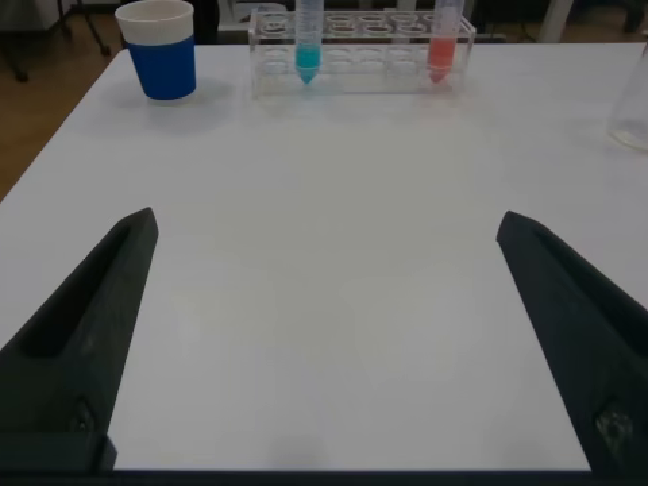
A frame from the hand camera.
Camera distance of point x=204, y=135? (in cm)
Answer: 42.5 centimetres
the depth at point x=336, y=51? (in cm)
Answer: 56.9 centimetres
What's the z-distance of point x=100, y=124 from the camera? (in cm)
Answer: 43.6 centimetres
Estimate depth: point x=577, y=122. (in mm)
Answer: 475 millimetres
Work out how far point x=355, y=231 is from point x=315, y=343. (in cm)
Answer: 10.5 centimetres
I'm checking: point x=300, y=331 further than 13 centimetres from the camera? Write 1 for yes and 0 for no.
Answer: 1
